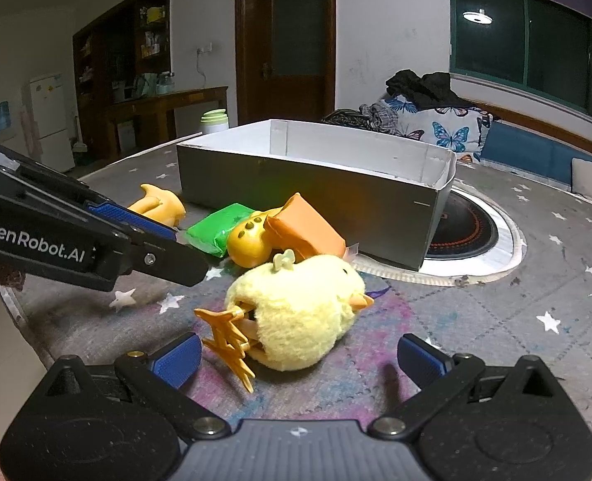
**Identify the one closer to the camera: the fluffy yellow plush chick located at (x=299, y=310) or the star-patterned grey table located at (x=526, y=306).**
fluffy yellow plush chick

**Pixel (x=320, y=223) and pixel (x=203, y=56): which is further from the camera?**
pixel (x=203, y=56)

**Depth to pixel (x=167, y=172), please. I need it in m. No need to be exact. Leave out the unit.**
0.5

**Depth estimate for pixel (x=85, y=52), please. I need it in m. No need to be exact. Leave out the unit.**
2.9

